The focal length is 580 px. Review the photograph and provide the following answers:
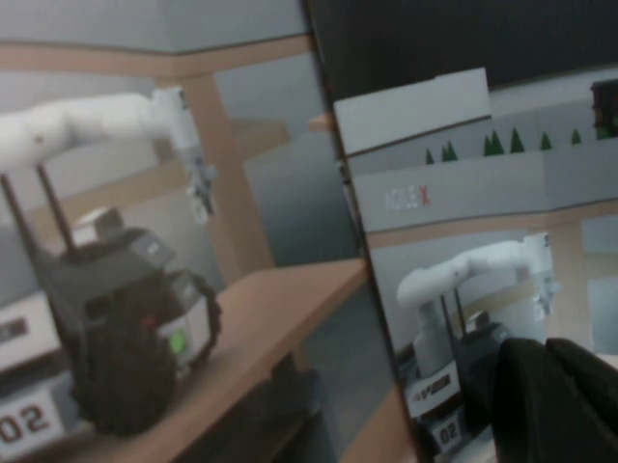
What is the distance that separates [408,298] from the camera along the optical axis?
0.311ft

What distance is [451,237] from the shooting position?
97 mm

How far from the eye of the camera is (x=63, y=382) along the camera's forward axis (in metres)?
0.06

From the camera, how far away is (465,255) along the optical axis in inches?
3.85

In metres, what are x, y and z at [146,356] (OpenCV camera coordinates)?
(-0.019, 0.014, 0.069)

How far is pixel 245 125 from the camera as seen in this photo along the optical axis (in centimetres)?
8.2

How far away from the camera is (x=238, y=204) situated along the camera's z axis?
0.263ft

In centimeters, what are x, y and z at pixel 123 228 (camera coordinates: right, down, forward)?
(-2.1, -0.1, 6.9)

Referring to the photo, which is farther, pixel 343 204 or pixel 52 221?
pixel 343 204

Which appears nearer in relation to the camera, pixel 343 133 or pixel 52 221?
pixel 52 221

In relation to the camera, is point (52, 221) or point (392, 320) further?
point (392, 320)

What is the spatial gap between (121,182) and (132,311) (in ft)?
0.05

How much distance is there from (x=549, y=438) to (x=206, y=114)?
62 mm

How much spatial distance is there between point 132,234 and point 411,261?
0.05 m

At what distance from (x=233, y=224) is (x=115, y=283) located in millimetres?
18

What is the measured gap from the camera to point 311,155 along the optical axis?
0.09m

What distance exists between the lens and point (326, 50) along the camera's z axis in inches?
3.58

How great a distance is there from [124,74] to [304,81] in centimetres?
2.8

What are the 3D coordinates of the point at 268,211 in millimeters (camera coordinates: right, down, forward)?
(-5, -4, 83)

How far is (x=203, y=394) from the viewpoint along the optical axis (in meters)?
0.07
